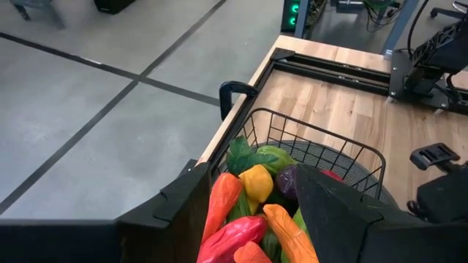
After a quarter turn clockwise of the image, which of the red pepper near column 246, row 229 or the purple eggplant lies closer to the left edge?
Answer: the red pepper
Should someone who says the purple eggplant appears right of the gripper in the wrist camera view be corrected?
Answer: no
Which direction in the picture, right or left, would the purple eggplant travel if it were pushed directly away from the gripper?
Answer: right
